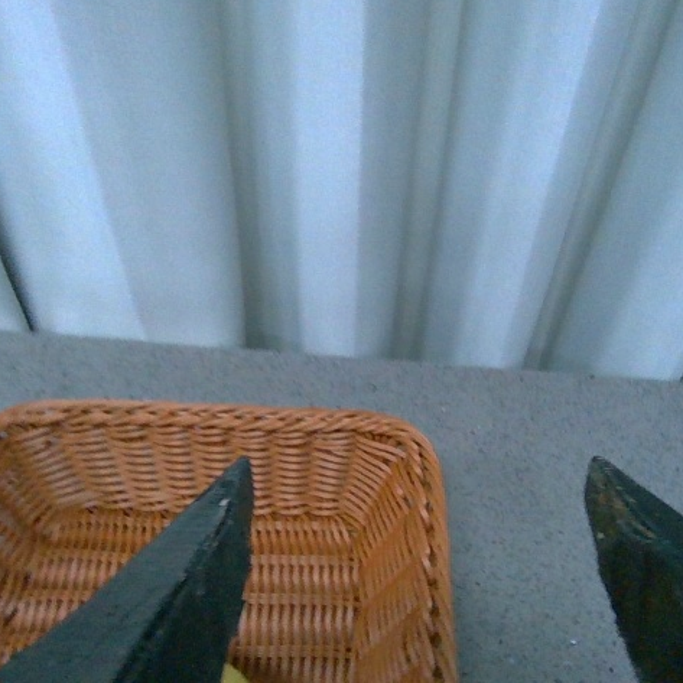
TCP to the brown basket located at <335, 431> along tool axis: 17.0 cm
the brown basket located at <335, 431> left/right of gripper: left
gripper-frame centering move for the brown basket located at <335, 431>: left: 2.3 cm / down: 12.7 cm
